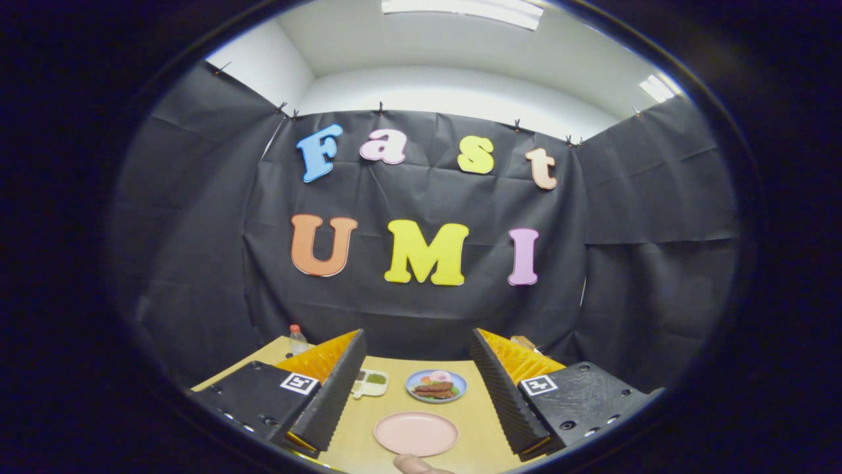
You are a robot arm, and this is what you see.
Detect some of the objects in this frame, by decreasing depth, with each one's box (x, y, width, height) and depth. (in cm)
1. orange letter: [526, 148, 31, 42], 96.0 cm
2. yellow letter: [457, 136, 37, 38], 95.1 cm
3. pink letter: [508, 228, 31, 58], 94.6 cm
4. yellow letter: [384, 220, 85, 66], 92.0 cm
5. pink letter: [360, 129, 47, 36], 90.7 cm
6. blue letter: [297, 124, 46, 59], 86.7 cm
7. orange letter: [291, 214, 66, 63], 84.6 cm
8. white divided sauce dish: [352, 369, 37, 30], 50.3 cm
9. plastic bottle: [289, 325, 20, 31], 49.8 cm

